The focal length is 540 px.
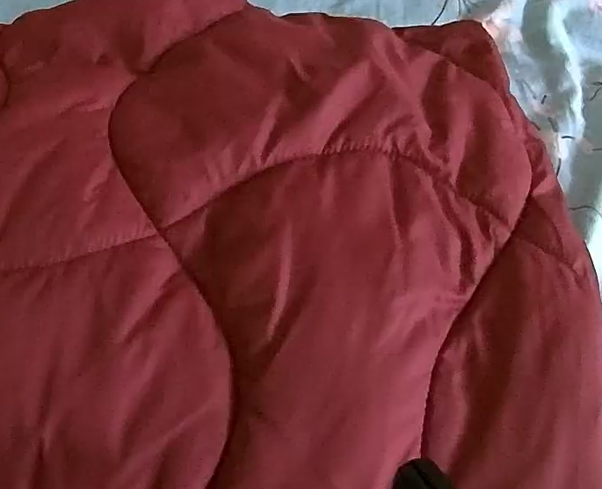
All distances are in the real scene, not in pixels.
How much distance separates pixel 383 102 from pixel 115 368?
0.157 metres

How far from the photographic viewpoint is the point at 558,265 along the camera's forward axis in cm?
20.3

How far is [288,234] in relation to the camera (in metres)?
0.187

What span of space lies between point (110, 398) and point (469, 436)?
11.4 centimetres

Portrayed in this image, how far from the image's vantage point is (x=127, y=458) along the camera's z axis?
0.467 ft

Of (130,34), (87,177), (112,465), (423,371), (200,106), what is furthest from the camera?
(130,34)

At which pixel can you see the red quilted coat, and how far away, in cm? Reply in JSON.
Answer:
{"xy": [141, 300], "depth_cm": 16.9}

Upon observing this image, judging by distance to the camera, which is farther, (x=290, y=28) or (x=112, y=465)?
(x=290, y=28)

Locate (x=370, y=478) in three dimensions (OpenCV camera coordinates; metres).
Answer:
(0.023, 0.067, 0.148)

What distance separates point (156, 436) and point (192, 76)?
16.1cm

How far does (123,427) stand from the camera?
0.476 ft

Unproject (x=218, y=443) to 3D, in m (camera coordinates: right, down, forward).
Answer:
(-0.023, 0.058, 0.149)

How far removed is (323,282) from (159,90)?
124 mm

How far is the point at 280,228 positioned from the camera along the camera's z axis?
188mm

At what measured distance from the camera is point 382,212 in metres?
0.200

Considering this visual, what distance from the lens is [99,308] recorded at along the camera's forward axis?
0.164m

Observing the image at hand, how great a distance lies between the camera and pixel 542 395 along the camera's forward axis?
16.7 centimetres

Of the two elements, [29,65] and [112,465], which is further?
[29,65]
